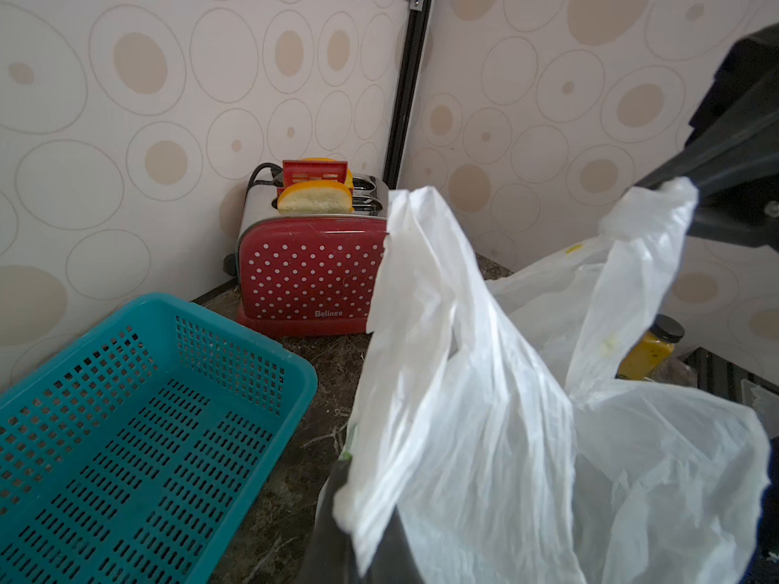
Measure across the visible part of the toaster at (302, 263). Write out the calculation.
Actual size ≈ 25.0 cm
Opposite edges: (285, 336), (327, 160)
Apparent size = √((327 - 285)² + (336 - 160)²) = 181 px
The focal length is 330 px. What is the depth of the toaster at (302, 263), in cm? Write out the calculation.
Depth = focal length × actual size / apparent size = 330 × 25.0 / 181 = 45.6 cm
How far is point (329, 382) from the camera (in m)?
0.48
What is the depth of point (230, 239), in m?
0.60
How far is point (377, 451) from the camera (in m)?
0.08
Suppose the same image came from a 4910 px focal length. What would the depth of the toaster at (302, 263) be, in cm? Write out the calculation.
Depth = focal length × actual size / apparent size = 4910 × 25.0 / 181 = 678.2 cm
